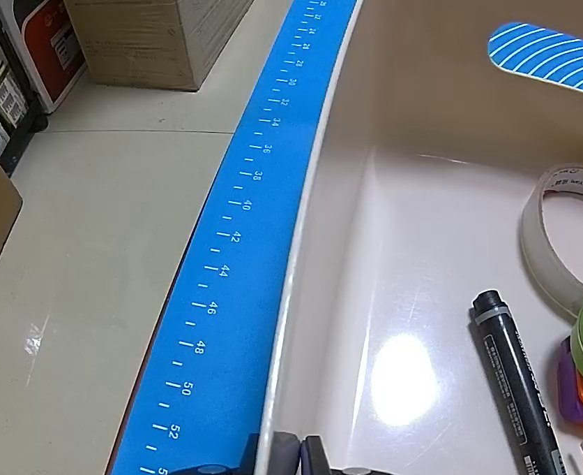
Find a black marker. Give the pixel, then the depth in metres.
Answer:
[519, 396], 0.193 metres

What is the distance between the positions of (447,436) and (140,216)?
0.721 meters

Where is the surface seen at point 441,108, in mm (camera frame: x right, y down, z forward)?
(78, -69, 260)

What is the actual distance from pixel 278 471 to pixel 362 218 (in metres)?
0.169

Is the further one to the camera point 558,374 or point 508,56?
point 508,56

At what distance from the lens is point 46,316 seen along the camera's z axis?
0.738m

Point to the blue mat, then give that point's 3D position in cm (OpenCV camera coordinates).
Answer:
[231, 256], at (-2.8, 0.9, 23.9)

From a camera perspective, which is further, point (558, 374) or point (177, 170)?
point (177, 170)

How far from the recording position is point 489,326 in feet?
0.696

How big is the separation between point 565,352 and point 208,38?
0.946m

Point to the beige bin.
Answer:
[327, 160]

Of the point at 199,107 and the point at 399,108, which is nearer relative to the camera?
the point at 399,108

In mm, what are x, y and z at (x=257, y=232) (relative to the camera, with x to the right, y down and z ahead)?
(-16, -3, 246)

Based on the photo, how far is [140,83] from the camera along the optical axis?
1.013m

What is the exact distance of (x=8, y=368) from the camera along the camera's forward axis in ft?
2.266

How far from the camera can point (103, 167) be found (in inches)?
35.50

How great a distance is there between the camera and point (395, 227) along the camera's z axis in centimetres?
25.8

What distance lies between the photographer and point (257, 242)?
0.242 m

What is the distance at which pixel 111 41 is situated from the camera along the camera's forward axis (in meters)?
0.917

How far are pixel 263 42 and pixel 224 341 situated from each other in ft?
3.246
